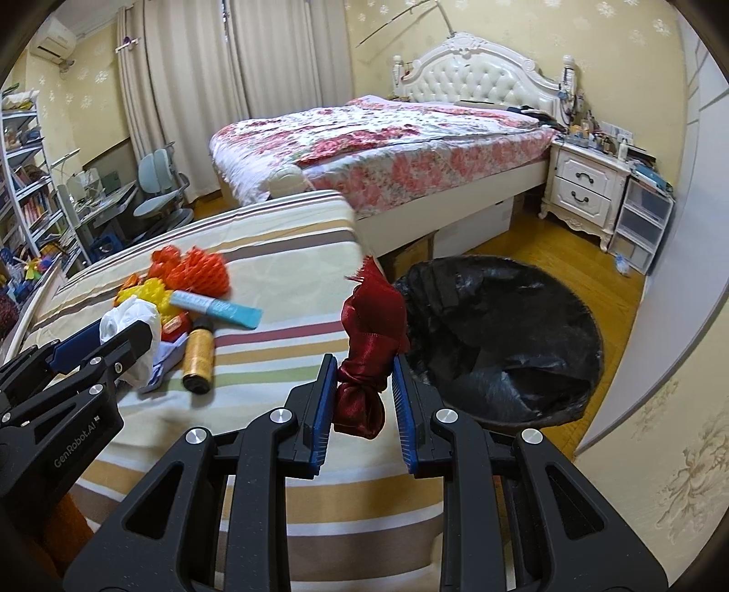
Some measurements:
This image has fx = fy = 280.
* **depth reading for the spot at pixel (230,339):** 22.0 centimeters
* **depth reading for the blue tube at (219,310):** 22.7 centimeters
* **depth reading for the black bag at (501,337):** 38.1 centimeters
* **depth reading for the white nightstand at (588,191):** 117.9 centimeters
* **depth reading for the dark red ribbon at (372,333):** 11.8 centimeters
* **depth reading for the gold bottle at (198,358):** 18.3 centimeters
